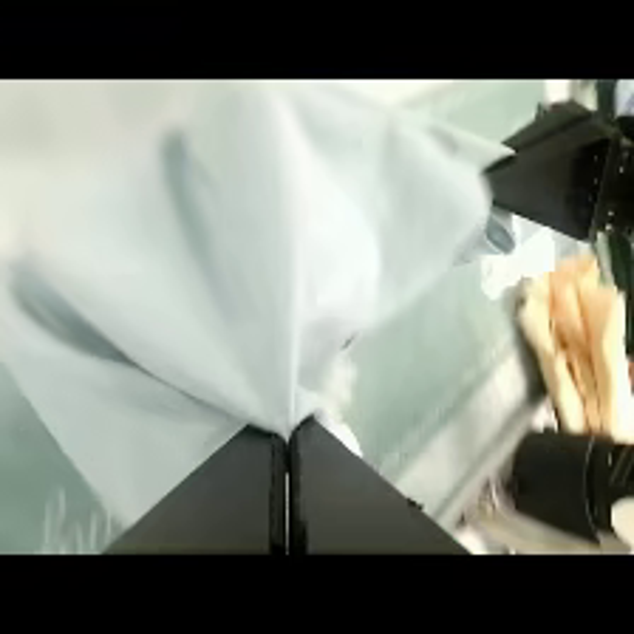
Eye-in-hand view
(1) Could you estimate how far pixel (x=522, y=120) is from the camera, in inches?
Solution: 29.5 in.
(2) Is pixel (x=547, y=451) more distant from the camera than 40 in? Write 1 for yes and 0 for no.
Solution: 0
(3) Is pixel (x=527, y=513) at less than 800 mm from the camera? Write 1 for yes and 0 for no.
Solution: 1
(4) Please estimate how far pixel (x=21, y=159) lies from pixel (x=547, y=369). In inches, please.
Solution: 22.5 in.
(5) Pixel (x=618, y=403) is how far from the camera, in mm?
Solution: 743 mm.
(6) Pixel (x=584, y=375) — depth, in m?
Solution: 0.736 m.
